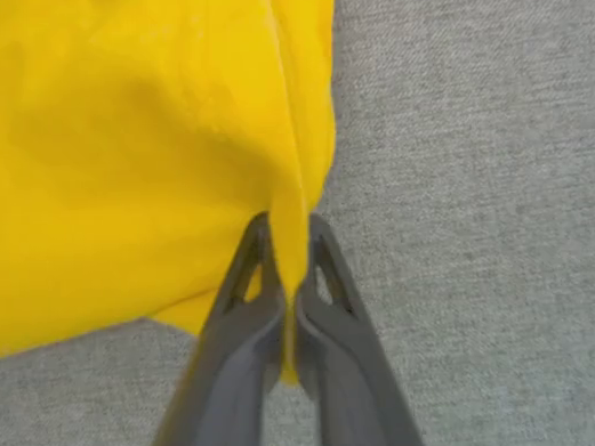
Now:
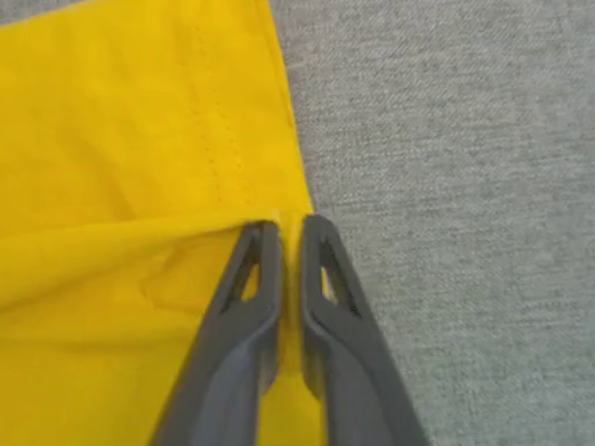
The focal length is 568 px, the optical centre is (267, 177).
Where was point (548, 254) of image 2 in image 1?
[554, 41]
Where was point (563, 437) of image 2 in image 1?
[574, 195]
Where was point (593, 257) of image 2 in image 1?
[594, 40]
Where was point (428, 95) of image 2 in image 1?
out of view
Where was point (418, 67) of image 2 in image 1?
out of view
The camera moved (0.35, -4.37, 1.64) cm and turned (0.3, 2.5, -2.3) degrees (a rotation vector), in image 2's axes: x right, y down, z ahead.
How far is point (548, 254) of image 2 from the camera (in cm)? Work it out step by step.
Match in image 1: (554, 41)
Lens distortion: small
With the camera's turn undone = (554, 41) rotated by (-0.3, -2.5, 2.3) degrees = (528, 58)
Parallax in y = 58 - 254 = -196 px
Pixels from centre = 58 - 177 = -119 px
Depth = (focal length * move down - pixels from centre * move ahead) / parallax = (568 * (-4.37) - (-119) * 1.64) / (-196) = (-2482.16 - (-195.16)) / (-196) = -2287 / (-196) = 11.7 cm
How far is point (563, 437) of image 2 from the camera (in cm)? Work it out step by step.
Match in image 1: (574, 195)
Lens distortion: small
With the camera's turn undone = (574, 195) rotated by (-0.3, -2.5, 2.3) degrees = (542, 209)
Parallax in y = 209 - 437 = -228 px
Pixels from centre = 209 - 177 = 32 px
Depth = (focal length * move down - pixels from centre * move ahead) / parallax = (568 * (-4.37) - 32 * 1.64) / (-228) = (-2482.16 - 52.48) / (-228) = -2534.64 / (-228) = 11.1 cm
